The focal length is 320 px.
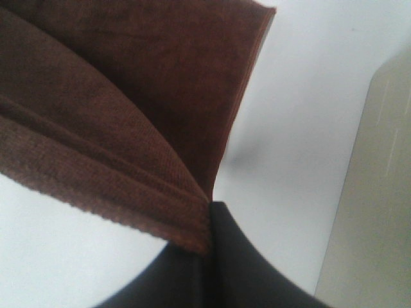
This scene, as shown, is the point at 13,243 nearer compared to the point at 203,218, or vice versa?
the point at 203,218

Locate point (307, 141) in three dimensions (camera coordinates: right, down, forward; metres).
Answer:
(0.089, -0.001, 0.281)

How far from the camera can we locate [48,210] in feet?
0.907

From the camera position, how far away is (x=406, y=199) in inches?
8.37

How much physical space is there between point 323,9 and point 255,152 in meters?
0.145

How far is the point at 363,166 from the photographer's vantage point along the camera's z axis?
10.73 inches

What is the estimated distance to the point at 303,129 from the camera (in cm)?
28.2

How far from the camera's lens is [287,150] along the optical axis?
28.0cm

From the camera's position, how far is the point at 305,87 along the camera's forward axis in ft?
0.936

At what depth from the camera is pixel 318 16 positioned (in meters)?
0.293

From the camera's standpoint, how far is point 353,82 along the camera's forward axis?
28.8 centimetres

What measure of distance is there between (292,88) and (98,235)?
0.211 meters

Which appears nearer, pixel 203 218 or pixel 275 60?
pixel 203 218

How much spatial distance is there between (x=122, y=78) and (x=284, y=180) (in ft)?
0.536

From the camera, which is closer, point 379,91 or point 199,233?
point 199,233

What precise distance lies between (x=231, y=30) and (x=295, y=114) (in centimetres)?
9.3

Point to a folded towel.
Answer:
(129, 110)

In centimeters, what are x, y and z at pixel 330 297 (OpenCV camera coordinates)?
(10.2, 12.6, 26.4)
